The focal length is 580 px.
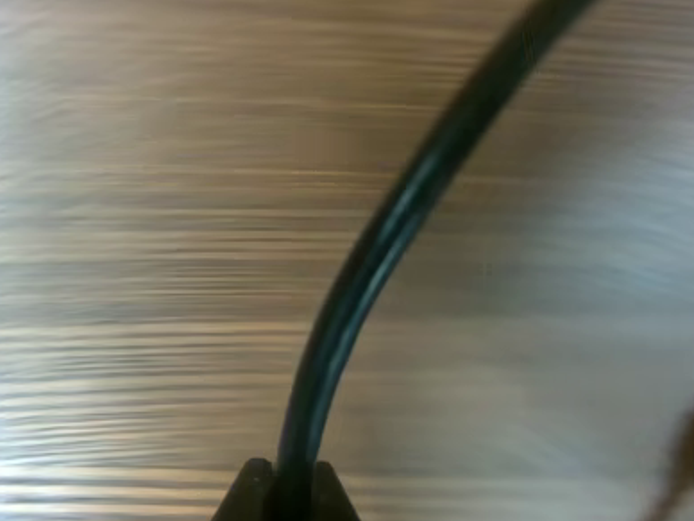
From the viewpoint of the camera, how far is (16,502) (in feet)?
0.41

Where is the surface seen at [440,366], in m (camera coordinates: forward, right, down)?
(0.140, 0.022, 0.025)

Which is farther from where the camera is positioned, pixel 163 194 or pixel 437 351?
pixel 437 351

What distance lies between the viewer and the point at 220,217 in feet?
0.40

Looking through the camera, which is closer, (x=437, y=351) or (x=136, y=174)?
(x=136, y=174)

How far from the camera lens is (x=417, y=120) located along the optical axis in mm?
127

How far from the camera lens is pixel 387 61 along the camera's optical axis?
123 millimetres

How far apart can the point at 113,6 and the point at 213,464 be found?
0.332 feet

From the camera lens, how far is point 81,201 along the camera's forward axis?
115 millimetres

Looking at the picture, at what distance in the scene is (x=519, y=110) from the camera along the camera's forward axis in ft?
0.43

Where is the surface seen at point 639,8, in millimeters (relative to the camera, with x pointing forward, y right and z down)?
(132, 62, -54)

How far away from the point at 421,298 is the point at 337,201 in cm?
3.0

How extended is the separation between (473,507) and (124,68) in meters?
0.13

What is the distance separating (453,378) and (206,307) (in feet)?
0.20

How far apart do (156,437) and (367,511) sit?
0.06 meters

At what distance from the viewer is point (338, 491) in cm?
7.9

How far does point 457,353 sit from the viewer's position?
0.460ft

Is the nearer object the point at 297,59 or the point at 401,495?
the point at 297,59

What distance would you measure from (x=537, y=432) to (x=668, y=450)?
39 millimetres

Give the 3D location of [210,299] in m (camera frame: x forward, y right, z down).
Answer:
(0.125, -0.030, 0.009)

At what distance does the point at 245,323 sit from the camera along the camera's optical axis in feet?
0.42
